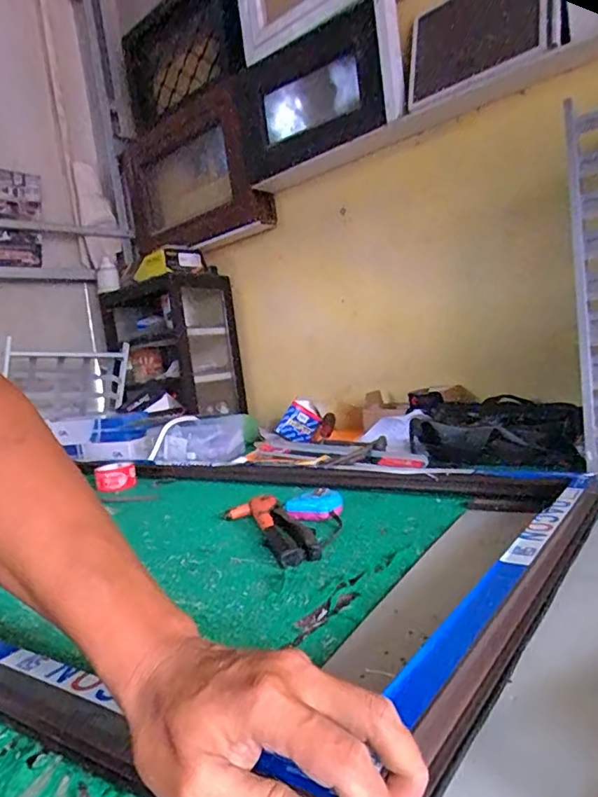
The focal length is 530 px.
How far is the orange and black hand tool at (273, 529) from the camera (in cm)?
72.4
